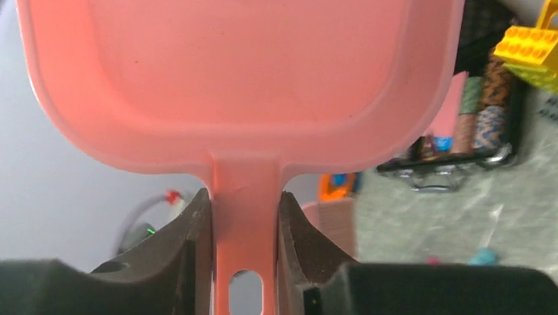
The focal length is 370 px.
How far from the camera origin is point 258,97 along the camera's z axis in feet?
0.499

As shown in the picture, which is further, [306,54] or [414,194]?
[414,194]

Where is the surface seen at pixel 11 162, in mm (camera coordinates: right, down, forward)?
(-673, 13, 892)

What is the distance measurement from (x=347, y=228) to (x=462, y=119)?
11.19 inches

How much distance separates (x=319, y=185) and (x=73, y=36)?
93.3 centimetres

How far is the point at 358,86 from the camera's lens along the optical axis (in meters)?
0.151

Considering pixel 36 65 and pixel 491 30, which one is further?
pixel 491 30

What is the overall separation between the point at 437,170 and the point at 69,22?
620mm

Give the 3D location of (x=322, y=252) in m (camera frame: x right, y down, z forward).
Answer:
(0.010, 0.021, 0.084)

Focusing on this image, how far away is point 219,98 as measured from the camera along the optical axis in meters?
0.151

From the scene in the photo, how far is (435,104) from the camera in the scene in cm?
13.1

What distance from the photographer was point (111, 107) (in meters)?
0.144

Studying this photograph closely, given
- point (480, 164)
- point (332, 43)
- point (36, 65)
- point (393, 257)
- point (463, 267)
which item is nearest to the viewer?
point (463, 267)

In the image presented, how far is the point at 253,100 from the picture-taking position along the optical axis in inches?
6.00

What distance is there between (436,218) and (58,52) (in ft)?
2.081

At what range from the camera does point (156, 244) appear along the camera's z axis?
0.087 meters

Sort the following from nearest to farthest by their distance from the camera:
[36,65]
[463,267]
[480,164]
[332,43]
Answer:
[463,267] < [36,65] < [332,43] < [480,164]

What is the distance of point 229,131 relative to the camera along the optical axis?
0.151 meters

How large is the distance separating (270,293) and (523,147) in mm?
540

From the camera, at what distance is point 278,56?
147 mm

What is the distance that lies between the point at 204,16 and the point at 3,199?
1015 millimetres

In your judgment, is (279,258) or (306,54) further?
(306,54)

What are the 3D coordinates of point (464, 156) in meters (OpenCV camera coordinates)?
(0.284, -0.002, 0.577)
